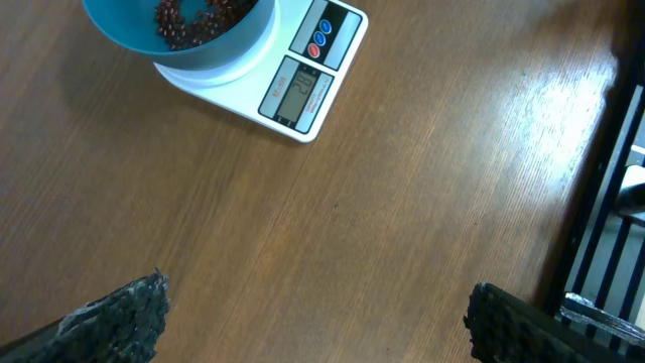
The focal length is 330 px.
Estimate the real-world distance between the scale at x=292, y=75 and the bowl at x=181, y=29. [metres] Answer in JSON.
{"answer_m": 0.119}

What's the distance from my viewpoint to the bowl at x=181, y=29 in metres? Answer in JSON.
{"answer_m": 0.324}

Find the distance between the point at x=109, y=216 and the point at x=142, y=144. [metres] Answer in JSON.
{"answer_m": 0.083}

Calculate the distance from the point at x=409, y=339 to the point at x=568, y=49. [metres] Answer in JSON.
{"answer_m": 0.335}

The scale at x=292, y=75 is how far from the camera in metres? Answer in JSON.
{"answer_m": 0.332}

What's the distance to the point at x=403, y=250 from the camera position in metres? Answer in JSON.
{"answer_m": 0.316}

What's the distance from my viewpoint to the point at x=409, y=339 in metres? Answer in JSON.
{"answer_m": 0.303}

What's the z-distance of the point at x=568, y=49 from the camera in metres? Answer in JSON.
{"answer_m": 0.336}

